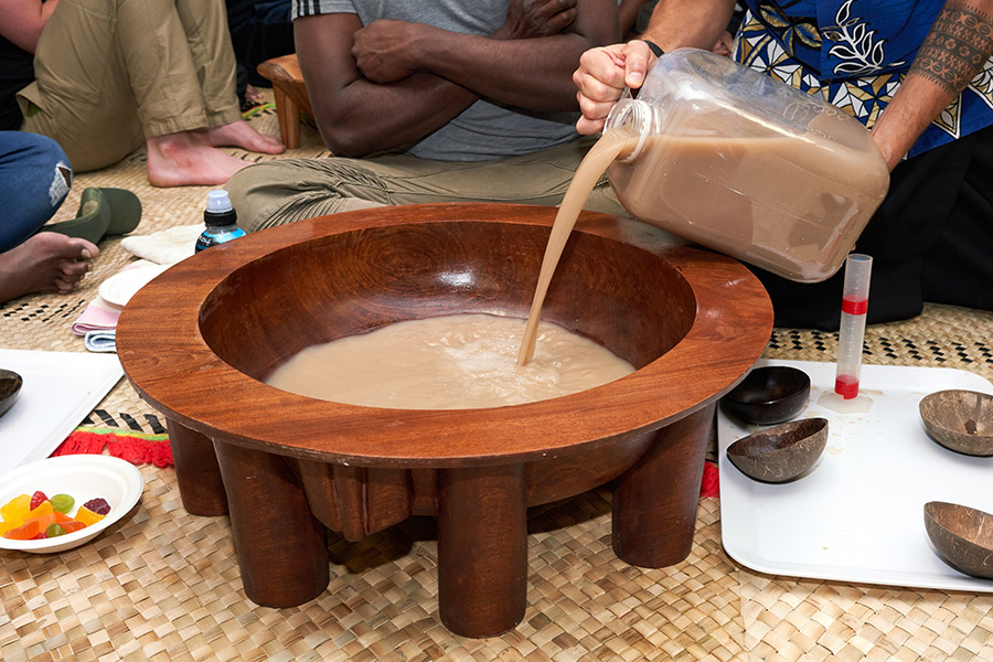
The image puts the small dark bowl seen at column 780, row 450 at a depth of 1.4 metres.
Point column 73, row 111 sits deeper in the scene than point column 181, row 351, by 1.3 metres.
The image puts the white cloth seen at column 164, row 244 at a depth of 2.1 metres.
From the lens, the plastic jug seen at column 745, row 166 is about 1.3 metres away.
